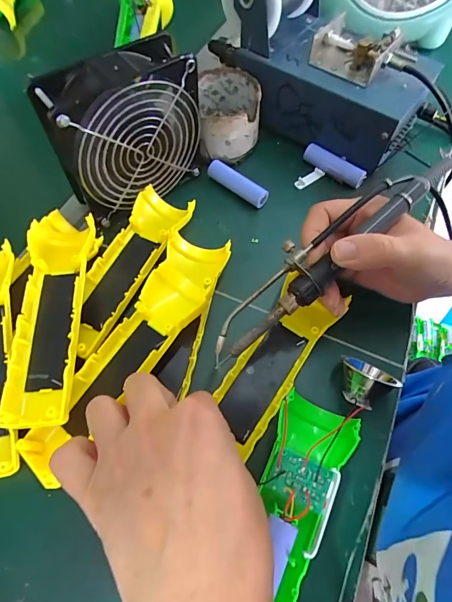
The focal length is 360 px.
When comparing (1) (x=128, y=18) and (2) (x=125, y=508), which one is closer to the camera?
(2) (x=125, y=508)

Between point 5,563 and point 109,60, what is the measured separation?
0.34 meters

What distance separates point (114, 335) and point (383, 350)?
0.21 metres

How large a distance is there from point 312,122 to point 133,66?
18.9 cm

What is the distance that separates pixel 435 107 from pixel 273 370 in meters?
0.32

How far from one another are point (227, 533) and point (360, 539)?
134 mm

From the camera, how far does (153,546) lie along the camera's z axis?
0.461 feet

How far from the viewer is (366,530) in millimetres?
228

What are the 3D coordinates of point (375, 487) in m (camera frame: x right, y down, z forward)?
(0.100, 0.125, 0.238)

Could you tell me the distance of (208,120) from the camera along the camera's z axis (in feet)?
1.07

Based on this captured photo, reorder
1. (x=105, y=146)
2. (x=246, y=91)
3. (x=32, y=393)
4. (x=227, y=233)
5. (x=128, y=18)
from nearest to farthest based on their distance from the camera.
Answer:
1. (x=32, y=393)
2. (x=105, y=146)
3. (x=227, y=233)
4. (x=246, y=91)
5. (x=128, y=18)

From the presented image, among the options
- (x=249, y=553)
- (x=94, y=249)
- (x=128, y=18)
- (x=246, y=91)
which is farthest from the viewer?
(x=128, y=18)

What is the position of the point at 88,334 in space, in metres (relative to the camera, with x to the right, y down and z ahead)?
(-0.108, 0.026, 0.281)

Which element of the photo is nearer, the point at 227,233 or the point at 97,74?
the point at 97,74

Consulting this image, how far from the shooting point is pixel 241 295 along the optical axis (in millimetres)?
306

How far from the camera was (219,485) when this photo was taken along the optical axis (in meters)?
0.15

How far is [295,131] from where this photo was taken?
38.2cm

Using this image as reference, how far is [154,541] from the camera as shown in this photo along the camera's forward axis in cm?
14.1

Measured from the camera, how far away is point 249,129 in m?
0.35

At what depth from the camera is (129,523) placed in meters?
0.15

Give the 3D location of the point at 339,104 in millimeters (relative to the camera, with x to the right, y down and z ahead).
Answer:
(105, -183, 330)

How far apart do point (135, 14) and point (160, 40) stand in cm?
25.7

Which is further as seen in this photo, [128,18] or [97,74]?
[128,18]
